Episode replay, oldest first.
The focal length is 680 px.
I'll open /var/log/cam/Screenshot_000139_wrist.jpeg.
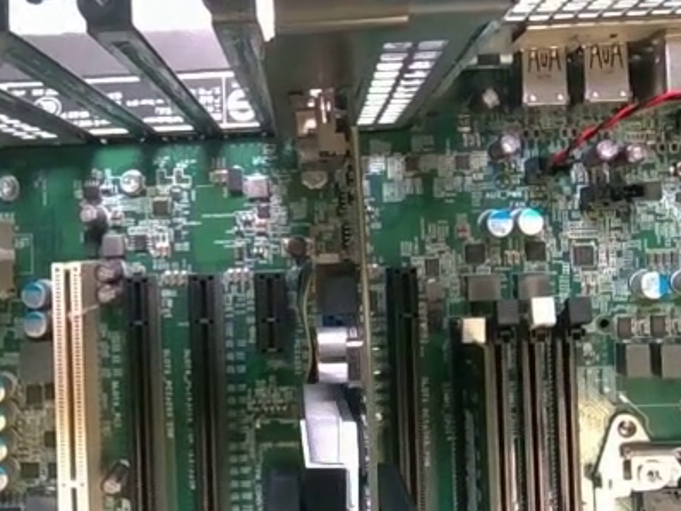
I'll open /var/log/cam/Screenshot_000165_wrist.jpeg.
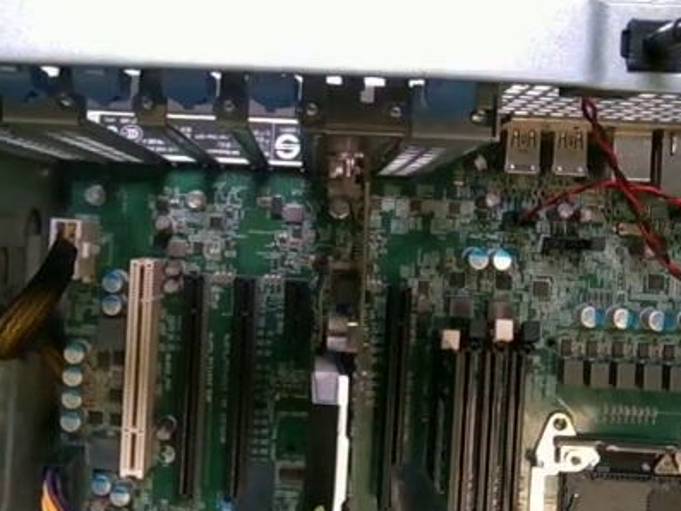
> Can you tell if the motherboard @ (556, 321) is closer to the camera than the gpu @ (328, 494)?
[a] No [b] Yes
a
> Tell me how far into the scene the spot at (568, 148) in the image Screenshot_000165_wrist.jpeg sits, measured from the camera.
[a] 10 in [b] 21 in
a
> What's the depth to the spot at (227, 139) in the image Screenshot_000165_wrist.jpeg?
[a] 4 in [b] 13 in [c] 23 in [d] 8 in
d
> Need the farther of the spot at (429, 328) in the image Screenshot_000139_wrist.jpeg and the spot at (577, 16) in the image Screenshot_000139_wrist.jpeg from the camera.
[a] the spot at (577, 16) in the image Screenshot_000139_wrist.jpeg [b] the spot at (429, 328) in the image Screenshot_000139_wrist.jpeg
b
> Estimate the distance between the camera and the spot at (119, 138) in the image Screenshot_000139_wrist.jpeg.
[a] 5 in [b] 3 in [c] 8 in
c
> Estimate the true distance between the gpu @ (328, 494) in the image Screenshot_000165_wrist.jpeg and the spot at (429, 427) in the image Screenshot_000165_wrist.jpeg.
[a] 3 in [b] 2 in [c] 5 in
a
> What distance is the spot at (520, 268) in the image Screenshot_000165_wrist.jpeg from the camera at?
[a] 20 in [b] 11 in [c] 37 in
b
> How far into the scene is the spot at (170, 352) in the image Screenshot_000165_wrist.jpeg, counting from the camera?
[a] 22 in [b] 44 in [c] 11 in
c
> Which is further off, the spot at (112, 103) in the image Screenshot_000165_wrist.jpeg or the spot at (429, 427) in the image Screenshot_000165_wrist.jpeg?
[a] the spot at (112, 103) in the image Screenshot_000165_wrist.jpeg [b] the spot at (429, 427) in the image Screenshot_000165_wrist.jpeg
b
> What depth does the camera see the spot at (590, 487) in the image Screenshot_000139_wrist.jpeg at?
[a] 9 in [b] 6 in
a
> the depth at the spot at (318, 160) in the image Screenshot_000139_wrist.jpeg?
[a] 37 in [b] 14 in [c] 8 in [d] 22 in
c
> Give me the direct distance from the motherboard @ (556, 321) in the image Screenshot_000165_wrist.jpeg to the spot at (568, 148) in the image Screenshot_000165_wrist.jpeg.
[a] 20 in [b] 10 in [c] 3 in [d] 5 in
c
